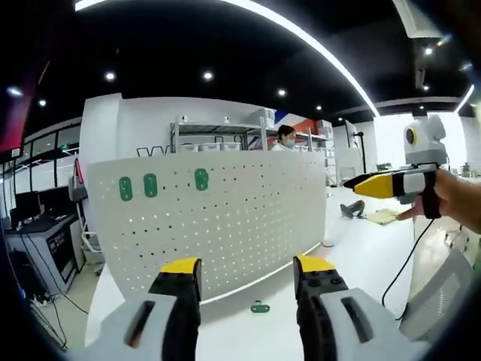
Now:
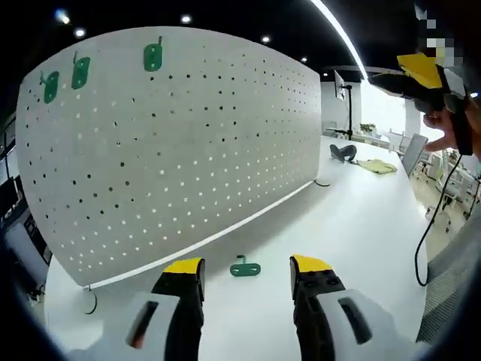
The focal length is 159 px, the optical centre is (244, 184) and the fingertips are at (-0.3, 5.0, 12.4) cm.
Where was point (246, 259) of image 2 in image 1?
[261, 303]
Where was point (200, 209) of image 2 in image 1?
[223, 267]
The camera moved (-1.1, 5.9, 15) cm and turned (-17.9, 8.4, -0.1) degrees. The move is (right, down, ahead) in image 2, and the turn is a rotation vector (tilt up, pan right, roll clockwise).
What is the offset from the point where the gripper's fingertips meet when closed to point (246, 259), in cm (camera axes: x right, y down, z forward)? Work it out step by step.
Same point in image 1: (261, 303)
Lens distortion: too large to triangulate
Depth ≈ 24.0 cm
Right of the camera ≈ 0.3 cm
Down from the camera ≈ 12.4 cm
From the fingertips = (right, down, depth) - fingertips = (0.3, 12.4, 24.0) - (-0.3, 5.0, 12.4) = (0.6, 7.4, 11.6) cm
If I closed now, would that point be between the fingertips? no
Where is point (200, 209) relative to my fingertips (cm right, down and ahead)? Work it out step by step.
Same point in image 1: (223, 267)
Lens distortion: too large to triangulate
Depth ≈ 25.2 cm
Right of the camera ≈ -7.3 cm
Down from the camera ≈ 4.2 cm
From the fingertips = (right, down, depth) - fingertips = (-7.3, 4.2, 25.2) - (-0.3, 5.0, 12.4) = (-7.0, -0.8, 12.8) cm
If I closed now, would that point be between the fingertips? no
